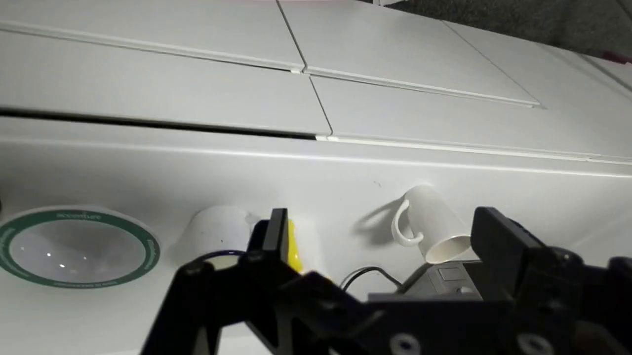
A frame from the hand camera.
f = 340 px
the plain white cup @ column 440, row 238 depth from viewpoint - 0.438 m
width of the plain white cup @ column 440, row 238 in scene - 0.105 m
